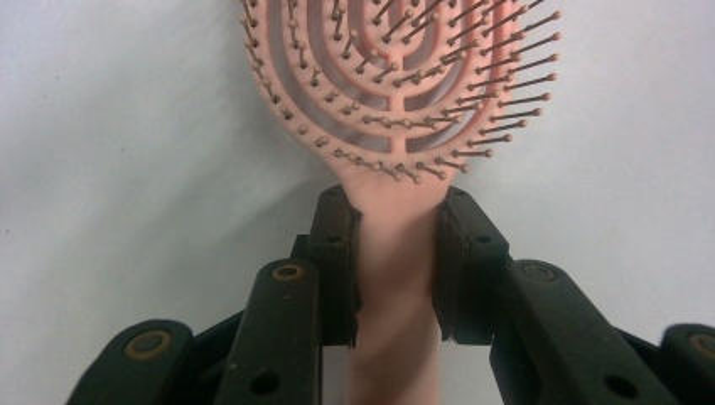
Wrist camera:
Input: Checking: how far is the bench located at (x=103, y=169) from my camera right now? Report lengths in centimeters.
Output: 10.8 cm
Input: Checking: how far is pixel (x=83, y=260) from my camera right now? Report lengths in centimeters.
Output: 11.1 cm
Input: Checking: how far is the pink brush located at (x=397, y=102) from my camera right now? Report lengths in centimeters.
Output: 8.4 cm
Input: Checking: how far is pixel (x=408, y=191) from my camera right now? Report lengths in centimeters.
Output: 8.8 cm
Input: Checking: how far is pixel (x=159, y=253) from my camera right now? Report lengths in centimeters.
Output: 11.3 cm
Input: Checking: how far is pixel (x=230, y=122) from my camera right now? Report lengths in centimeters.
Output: 10.9 cm
